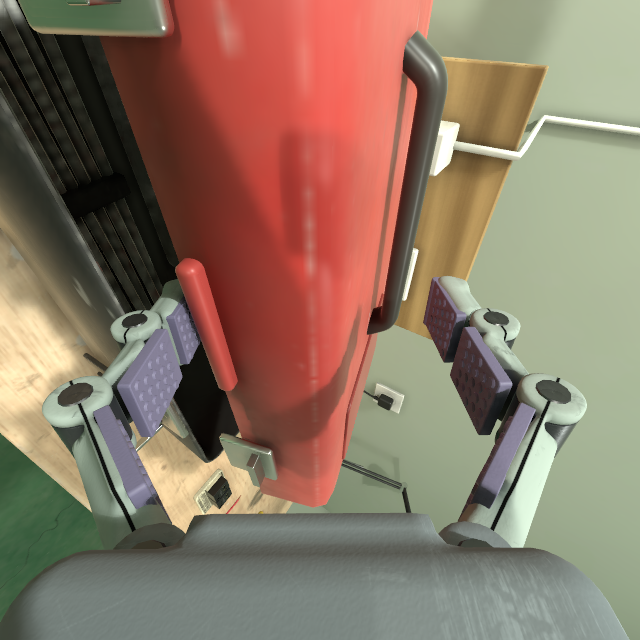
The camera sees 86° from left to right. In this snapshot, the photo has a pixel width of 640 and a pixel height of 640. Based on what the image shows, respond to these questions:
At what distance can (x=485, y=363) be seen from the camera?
0.319ft

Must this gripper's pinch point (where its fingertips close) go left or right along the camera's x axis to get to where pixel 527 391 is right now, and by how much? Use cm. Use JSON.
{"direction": "right", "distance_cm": 5.4}

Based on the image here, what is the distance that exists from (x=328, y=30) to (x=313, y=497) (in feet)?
0.842

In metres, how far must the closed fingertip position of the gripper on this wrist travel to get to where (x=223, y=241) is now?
0.049

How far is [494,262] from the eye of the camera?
2.001 ft

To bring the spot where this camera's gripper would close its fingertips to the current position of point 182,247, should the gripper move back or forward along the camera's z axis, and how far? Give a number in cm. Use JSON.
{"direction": "back", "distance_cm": 2.9}

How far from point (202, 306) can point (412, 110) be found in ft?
0.613

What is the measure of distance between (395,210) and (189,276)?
0.616 ft

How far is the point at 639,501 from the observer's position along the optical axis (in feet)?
2.386

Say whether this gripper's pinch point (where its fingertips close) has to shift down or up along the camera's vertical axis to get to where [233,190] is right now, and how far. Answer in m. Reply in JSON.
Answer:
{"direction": "up", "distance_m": 0.030}

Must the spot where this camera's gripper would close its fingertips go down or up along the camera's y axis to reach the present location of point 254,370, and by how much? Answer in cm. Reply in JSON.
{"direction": "down", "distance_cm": 2.7}

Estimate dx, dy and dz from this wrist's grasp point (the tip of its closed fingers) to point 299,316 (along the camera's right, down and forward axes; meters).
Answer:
(-0.006, 0.003, -0.022)

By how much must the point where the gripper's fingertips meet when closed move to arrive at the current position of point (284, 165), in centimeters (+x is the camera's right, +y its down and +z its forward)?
(-0.7, -3.3, -5.7)

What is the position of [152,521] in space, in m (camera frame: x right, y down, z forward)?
(-0.033, 0.040, 0.069)

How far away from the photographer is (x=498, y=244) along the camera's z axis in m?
0.589

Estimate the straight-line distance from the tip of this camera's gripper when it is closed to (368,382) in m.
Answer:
0.893

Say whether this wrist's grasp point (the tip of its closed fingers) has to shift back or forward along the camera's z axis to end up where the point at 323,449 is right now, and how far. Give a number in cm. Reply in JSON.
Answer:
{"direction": "forward", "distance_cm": 5.3}

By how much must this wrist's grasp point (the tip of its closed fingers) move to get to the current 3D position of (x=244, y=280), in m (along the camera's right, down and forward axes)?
(-0.023, -0.008, -0.027)

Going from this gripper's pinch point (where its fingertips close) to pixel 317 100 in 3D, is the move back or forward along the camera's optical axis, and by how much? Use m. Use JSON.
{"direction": "back", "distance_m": 0.066}

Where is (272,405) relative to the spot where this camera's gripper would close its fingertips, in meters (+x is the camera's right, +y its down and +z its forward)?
(-0.022, 0.046, 0.027)
